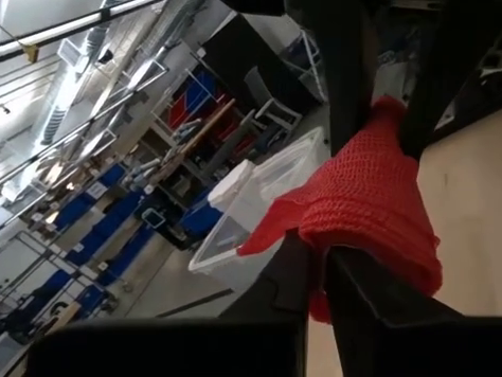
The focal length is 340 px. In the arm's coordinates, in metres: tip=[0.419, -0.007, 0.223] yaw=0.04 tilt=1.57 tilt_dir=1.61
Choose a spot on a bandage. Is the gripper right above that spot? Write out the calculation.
Bandage: at (375, 209)
Spot straight below the gripper: (324, 248)
Gap right in the image: about 0.022 m
Gap up in the image: about -0.009 m, after correcting for the viewing angle (in raw pixels, the point is above the landing spot)
Image right, in the arm's axes = (cos(yaw), sin(yaw)) = (cos(0.04), sin(0.04)) = (0.999, 0.040)
Image up, in the arm's axes = (-sin(yaw), cos(yaw)) = (-0.040, 0.999)
Move = gap right * image right + gap up * image up = 0.022 * (0.999, 0.040) + (-0.009) * (-0.040, 0.999) = (0.022, -0.008) m
Goal = tip + move = (0.419, -0.007) + (0.022, -0.008) = (0.441, -0.015) m
Distance to move = sqrt(0.022^2 + (-0.008)^2) = 0.023 m
Lined up (within 0.02 m)? 0.023 >= 0.02, so no
